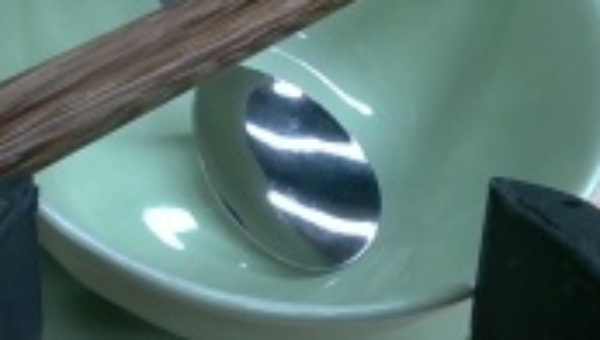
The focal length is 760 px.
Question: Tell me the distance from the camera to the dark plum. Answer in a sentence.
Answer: I don't see the dark plum anywhere in the frame.

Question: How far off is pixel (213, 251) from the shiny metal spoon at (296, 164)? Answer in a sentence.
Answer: It's about 27 millimetres.

